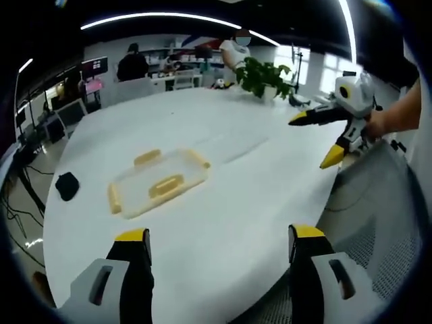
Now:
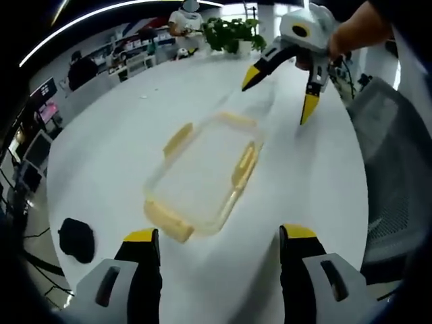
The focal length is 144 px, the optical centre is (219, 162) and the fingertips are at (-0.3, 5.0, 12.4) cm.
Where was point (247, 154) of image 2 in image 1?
[167, 182]
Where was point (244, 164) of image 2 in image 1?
[161, 187]
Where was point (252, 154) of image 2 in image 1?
[177, 184]
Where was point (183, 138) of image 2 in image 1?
[150, 159]
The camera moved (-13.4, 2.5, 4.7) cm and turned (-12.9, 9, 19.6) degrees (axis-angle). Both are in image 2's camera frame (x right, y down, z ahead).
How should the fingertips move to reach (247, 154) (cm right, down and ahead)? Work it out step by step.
In image 1: (167, 182)
Lens distortion: small
Corrected for the turn = (167, 182) rotated by (12.9, -9, -19.6) degrees = (146, 171)
Shift in x = 146 - 247 = -101 px
Pixels from centre = 146 - 219 = -73 px
Depth = (focal length * move right - pixels from centre * move ahead) / shift = (144 * (-13.4) - (-73) * 4.7) / (-101) = (-1929.6 - (-343.1)) / (-101) = -1586.5 / (-101) = 15.7 cm
Right of the camera = (x - centre x) * depth / focal length = (247 - 219) * 15.7 / 144 = 3.1 cm
Down from the camera = (y - centre y) * depth / focal length = (154 - 162) * 15.7 / 144 = -0.9 cm
Offset = (right, down, depth) - fingertips = (3.1, -0.9, 15.7) - (-0.3, 5.0, 12.4) = (3.4, -5.9, 3.3) cm
If I closed now, would that point be between the fingertips? no
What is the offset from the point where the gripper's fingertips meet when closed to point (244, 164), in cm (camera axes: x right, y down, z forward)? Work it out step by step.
In image 1: (161, 187)
Lens distortion: small
Corrected for the turn = (161, 187) rotated by (12.9, -9, -19.6) degrees = (142, 178)
Shift in x = 142 - 244 = -102 px
Pixels from centre = 142 - 219 = -77 px
Depth = (focal length * move right - pixels from centre * move ahead) / shift = (144 * (-13.4) - (-77) * 4.7) / (-102) = (-1929.6 - (-361.9)) / (-102) = -1567.7 / (-102) = 15.4 cm
Right of the camera = (x - centre x) * depth / focal length = (244 - 219) * 15.4 / 144 = 2.7 cm
Down from the camera = (y - centre y) * depth / focal length = (164 - 162) * 15.4 / 144 = 0.2 cm
Offset = (right, down, depth) - fingertips = (2.7, 0.2, 15.4) - (-0.3, 5.0, 12.4) = (3.0, -4.8, 3.0) cm
If I closed now, would that point be between the fingertips? no
